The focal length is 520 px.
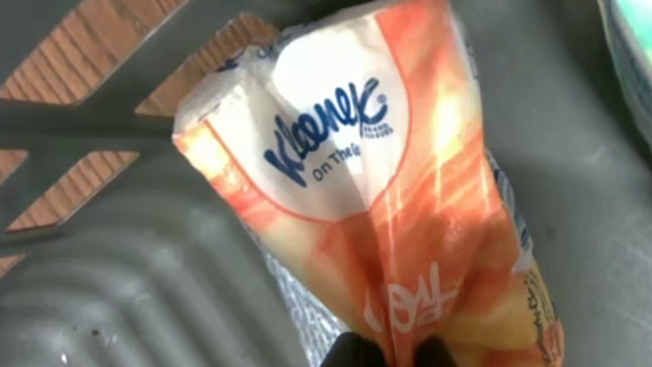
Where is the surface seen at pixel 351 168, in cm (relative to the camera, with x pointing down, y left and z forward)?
(-0.2, -0.4, 7.8)

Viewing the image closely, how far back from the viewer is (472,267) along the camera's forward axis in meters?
0.082

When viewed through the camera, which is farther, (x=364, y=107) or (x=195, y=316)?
(x=195, y=316)

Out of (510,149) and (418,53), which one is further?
(510,149)

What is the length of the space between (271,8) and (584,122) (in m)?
0.060

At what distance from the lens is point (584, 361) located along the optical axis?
0.100 metres

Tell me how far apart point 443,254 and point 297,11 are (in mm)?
47

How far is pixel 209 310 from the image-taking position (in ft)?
0.419

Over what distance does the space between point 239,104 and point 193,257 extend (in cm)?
6.0

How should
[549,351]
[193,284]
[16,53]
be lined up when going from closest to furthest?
[16,53] < [549,351] < [193,284]

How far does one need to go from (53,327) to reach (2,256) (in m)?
0.037

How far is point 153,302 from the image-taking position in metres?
0.132

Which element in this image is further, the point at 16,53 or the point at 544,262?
the point at 544,262

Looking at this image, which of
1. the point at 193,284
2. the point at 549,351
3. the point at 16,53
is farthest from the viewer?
the point at 193,284

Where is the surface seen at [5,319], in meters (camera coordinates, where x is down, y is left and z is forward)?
(0.033, 0.076, 0.134)

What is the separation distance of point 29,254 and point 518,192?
0.102 metres

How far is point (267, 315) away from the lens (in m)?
0.123

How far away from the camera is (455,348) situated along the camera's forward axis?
8.5 cm

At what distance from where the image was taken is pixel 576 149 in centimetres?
9.4

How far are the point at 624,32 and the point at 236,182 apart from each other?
5.9cm

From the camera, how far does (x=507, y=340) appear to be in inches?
3.33

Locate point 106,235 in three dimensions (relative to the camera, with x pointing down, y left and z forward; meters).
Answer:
(0.012, 0.050, 0.125)

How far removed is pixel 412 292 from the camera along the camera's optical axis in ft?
0.262
